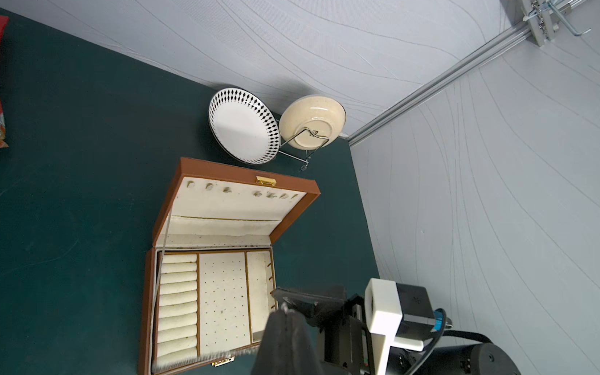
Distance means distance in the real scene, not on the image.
spatial distance point (554, 12) to point (152, 220): 0.899 meters
point (118, 298) ↔ point (127, 184) distance: 0.181 meters
point (554, 12) depth from viewpoint: 0.538 meters
